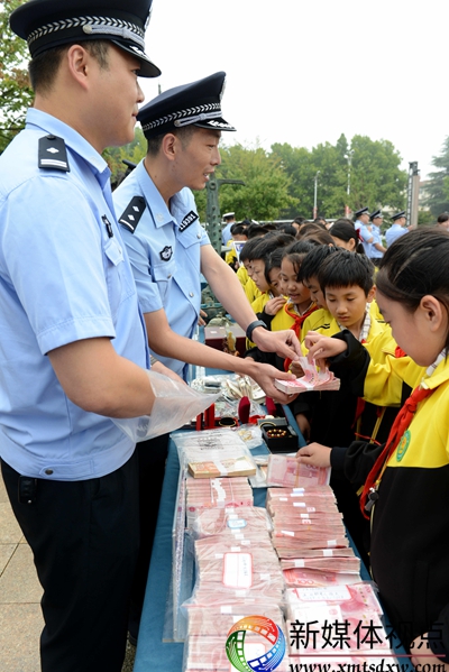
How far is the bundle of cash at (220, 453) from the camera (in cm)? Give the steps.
Edge pixels: (178, 454), (250, 451)
True size ≈ 31.5 cm
Size in the image = √((250 - 178)² + (454 - 451)²) = 72 px
Focal length ≈ 510 px
Distance from the camera = focal length × true size / size in the image = 510 × 31.5 / 72 = 223.1 cm
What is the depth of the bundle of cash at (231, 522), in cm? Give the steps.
Edge pixels: (192, 524), (269, 522)
True size ≈ 25.9 cm
Size in the image = √((269 - 192)² + (524 - 522)²) = 77 px
Distance from the camera = focal length × true size / size in the image = 510 × 25.9 / 77 = 171.5 cm
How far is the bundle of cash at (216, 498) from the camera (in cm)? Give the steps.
Edge pixels: (185, 502), (253, 502)
True size ≈ 25.3 cm
Size in the image = 253 - 185 = 68 px
Distance from the camera = focal length × true size / size in the image = 510 × 25.3 / 68 = 189.8 cm
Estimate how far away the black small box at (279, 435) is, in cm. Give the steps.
Edge pixels: (261, 436), (298, 436)
True size ≈ 16.9 cm
Size in the image = 298 - 261 = 37 px
Distance from the camera = focal length × true size / size in the image = 510 × 16.9 / 37 = 232.9 cm
